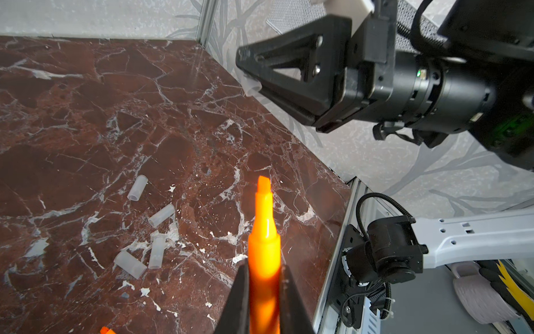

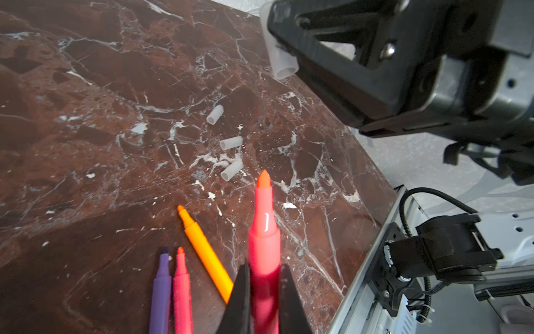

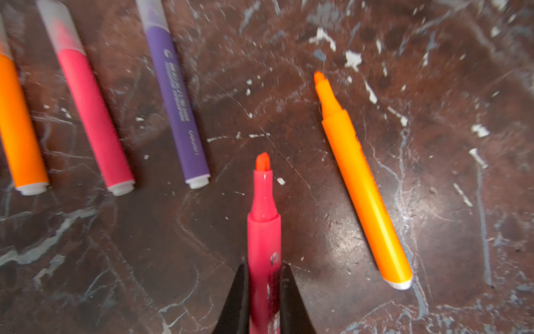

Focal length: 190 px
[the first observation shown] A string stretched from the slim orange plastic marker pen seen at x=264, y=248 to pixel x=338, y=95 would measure 107 millimeters.
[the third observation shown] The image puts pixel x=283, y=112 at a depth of 125 millimeters.
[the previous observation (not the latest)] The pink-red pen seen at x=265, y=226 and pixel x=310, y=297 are 240 millimeters apart.
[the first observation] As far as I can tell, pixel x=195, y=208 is 332 millimeters from the camera.
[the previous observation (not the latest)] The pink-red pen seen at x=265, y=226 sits 83 millimeters from the camera.
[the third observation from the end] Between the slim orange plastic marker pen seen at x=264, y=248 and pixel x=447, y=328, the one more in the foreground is the slim orange plastic marker pen seen at x=264, y=248.
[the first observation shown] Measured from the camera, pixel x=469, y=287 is 530 millimeters away.
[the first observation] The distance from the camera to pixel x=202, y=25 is 679 millimeters.
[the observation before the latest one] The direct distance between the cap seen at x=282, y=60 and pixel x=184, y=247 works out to 200 millimeters.
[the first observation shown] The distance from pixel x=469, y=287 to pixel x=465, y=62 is 666 millimeters.
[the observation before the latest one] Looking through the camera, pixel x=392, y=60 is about 90 millimeters away.
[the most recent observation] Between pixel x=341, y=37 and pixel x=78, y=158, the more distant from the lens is pixel x=78, y=158.
